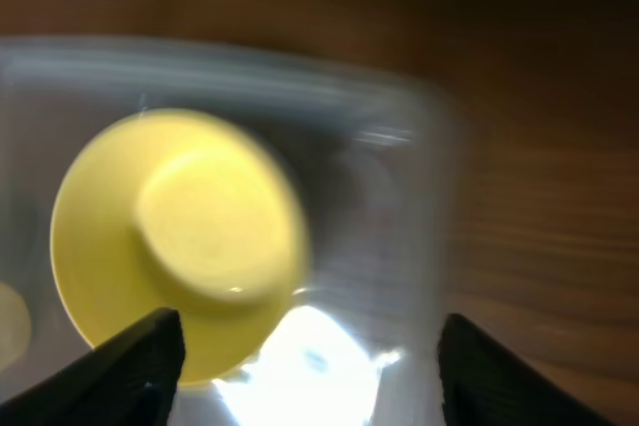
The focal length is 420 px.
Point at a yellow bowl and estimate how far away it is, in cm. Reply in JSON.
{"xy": [178, 226], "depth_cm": 21.5}
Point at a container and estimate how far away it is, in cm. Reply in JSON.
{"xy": [349, 121], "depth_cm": 22.0}
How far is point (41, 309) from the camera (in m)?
0.28
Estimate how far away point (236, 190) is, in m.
0.20
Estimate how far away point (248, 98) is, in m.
0.23
